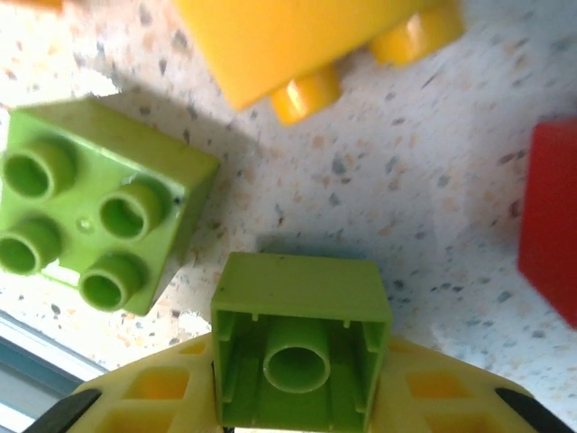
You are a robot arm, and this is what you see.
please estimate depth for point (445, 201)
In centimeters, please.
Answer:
Depth: 7.5 cm.
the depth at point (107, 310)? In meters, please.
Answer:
Approximately 0.065 m.
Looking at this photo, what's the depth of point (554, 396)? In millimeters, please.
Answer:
95 mm.
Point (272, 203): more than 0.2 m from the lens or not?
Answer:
no
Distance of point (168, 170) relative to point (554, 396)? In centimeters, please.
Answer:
11.3 cm or so.
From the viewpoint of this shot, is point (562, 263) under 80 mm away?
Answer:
yes
